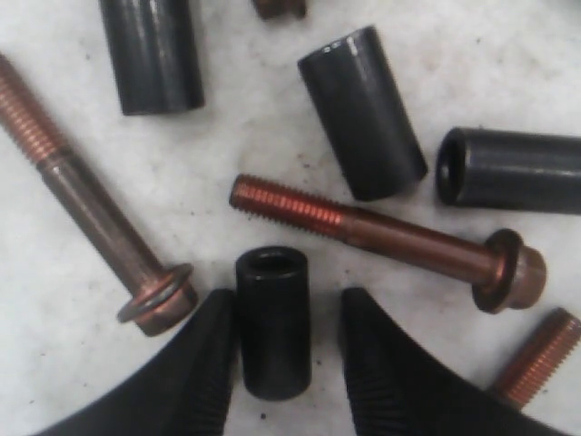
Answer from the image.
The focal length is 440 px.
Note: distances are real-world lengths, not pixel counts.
What is the distance between pixel [82, 63] and pixel [288, 44], measured point to point? Reply in plain English.
Answer:
Close to 4.7 cm.
How far apart, point to point, are pixel [103, 113] and pixel [40, 411]? Reply in plain English.
Answer:
My estimate is 9.0 cm.
camera to pixel [40, 411] distance pls
Reply in plain English.
Answer:
Roughly 13.0 cm from the viewpoint.
Give me the range from the camera to pixel [221, 243]. Reply in plain English.
Answer:
It's 11.5 cm away.
